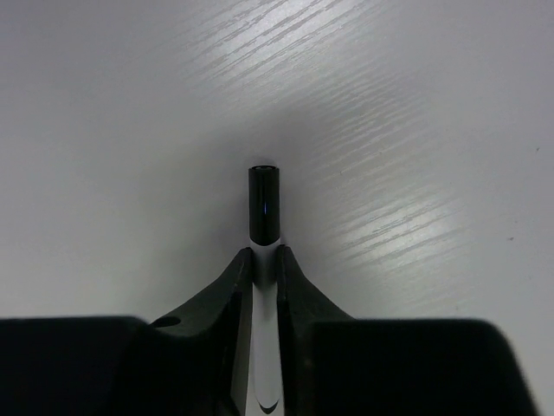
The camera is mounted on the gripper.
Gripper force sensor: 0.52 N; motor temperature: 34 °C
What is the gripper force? The gripper force is 0.52 N.
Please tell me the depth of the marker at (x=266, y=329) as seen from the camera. Around 153 mm
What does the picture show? A dark two-fingered gripper is at a slim white, marker-like object with a black end, over a pale surface.
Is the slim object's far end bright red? No, it's black.
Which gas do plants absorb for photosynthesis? Plants absorb carbon dioxide for photosynthesis.
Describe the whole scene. The view looks down on a pale, slightly shiny surface with faint diagonal grain and a few dark specks. Two dark gripper fingers reach in from the bottom edge. Between them is a slim, white, marker-like object with a black end.
